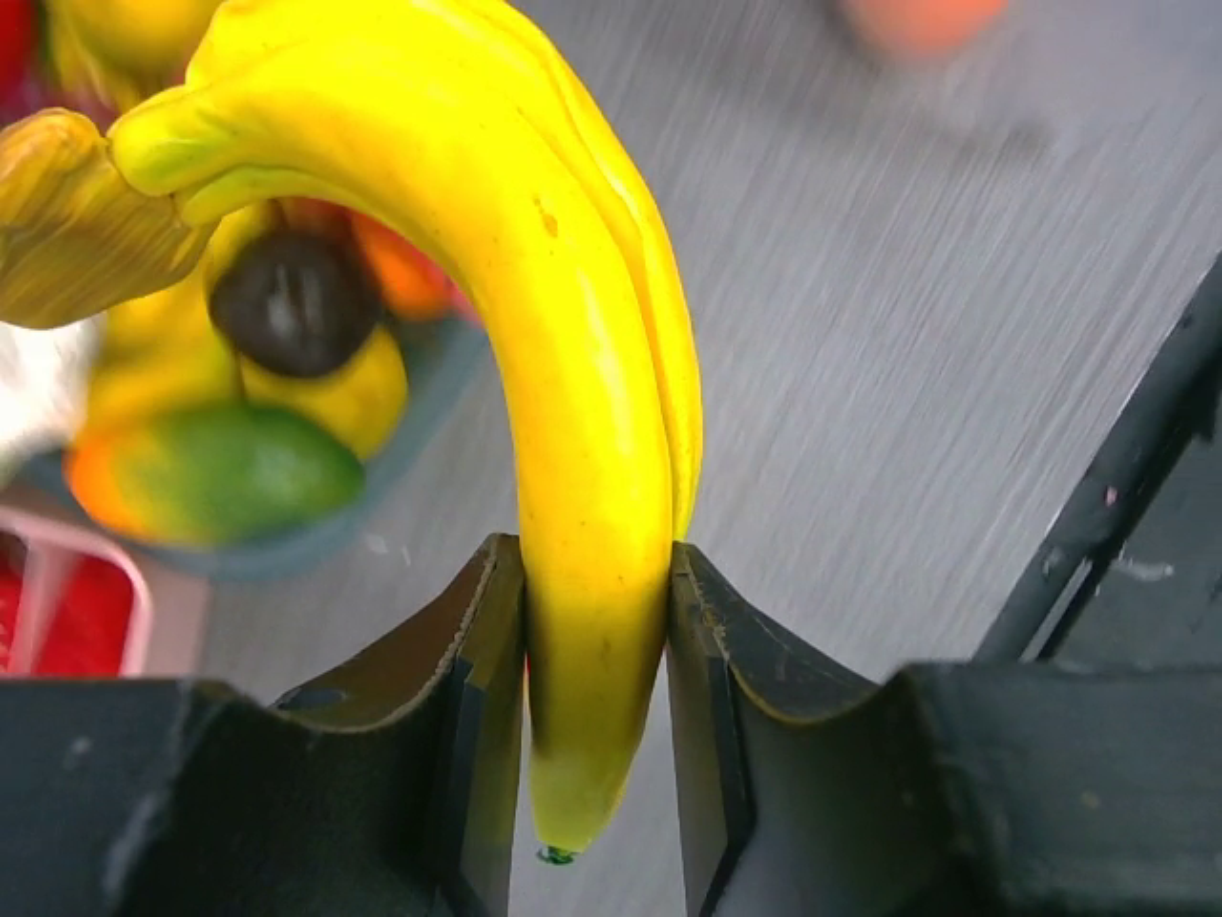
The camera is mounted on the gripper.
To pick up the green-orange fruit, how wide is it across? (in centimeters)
I'd put it at 5.9 centimetres.
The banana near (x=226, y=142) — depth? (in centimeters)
The banana near (x=226, y=142) sits about 13.5 centimetres away.
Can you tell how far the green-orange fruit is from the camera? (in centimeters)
Roughly 29.0 centimetres.
